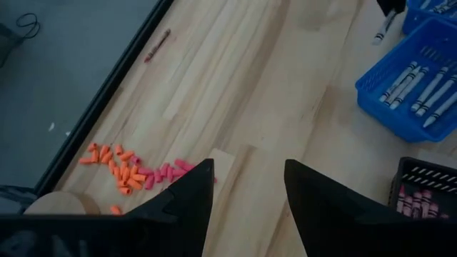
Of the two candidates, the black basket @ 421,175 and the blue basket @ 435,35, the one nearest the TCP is the black basket.
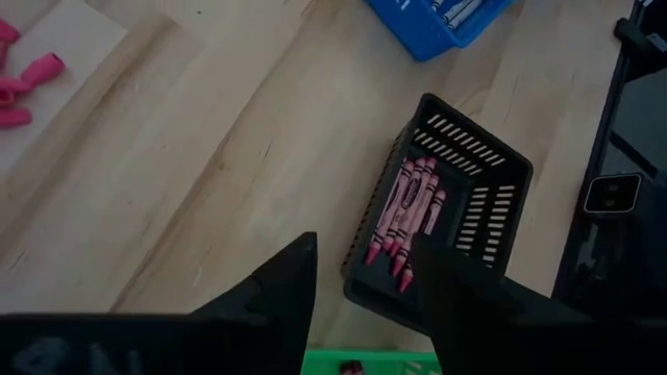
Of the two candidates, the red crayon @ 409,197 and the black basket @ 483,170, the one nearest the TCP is the red crayon.
